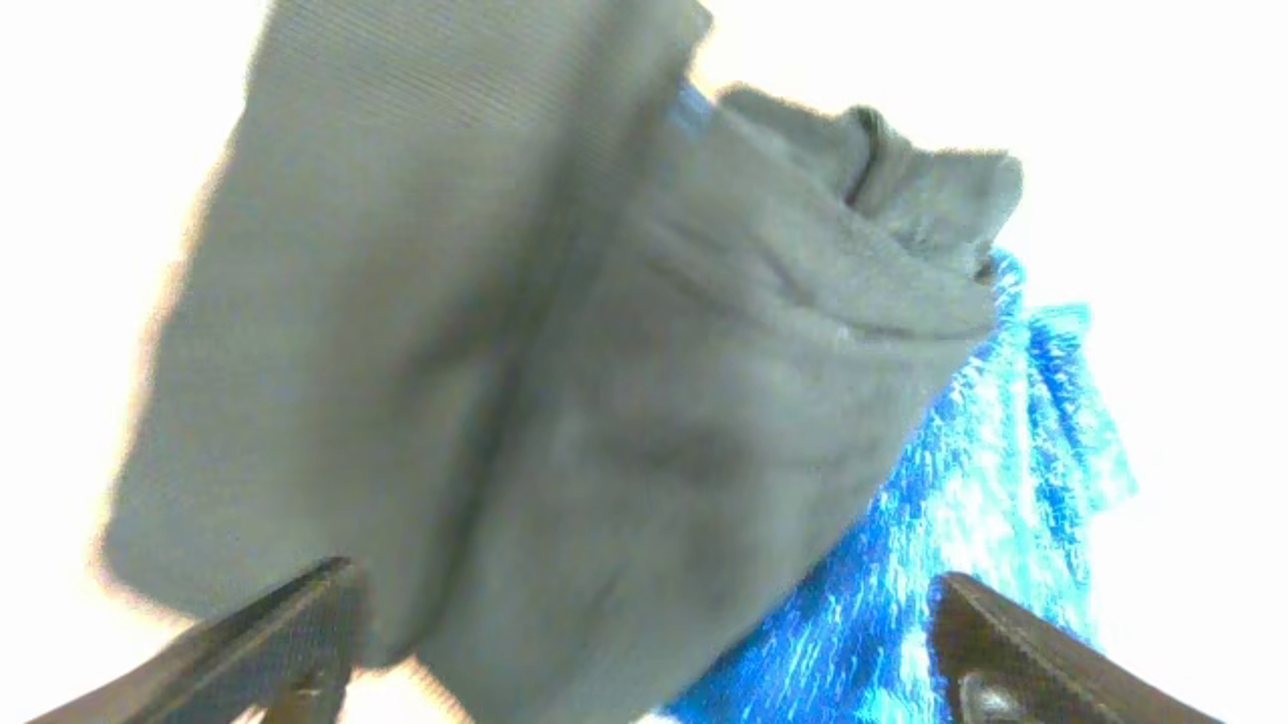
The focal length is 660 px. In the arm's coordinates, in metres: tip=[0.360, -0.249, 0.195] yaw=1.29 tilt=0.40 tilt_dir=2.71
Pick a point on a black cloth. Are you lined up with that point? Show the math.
Black cloth: pixel (566, 342)
Going straight down, the gripper lands at: (623, 467)
Offset right in the picture ≈ -0.016 m
Offset up in the picture ≈ 0.034 m
Picture right, in the arm's axes = (cos(yaw), sin(yaw)) = (cos(1.29), sin(1.29)) = (0.277, 0.961)
Picture up, in the arm's axes = (-sin(yaw), cos(yaw)) = (-0.961, 0.277)
Move = offset right · picture right + offset up · picture up = -0.016 · (0.277, 0.961) + 0.034 · (-0.961, 0.277) = (-0.037, -0.006) m
Target = tip + move = (0.360, -0.249) + (-0.037, -0.006) = (0.323, -0.255) m
Distance to move = √((-0.037)² + (-0.006)²) = 0.037 m
Lined up (within 0.02 m)? 0.037 ≥ 0.02, so no
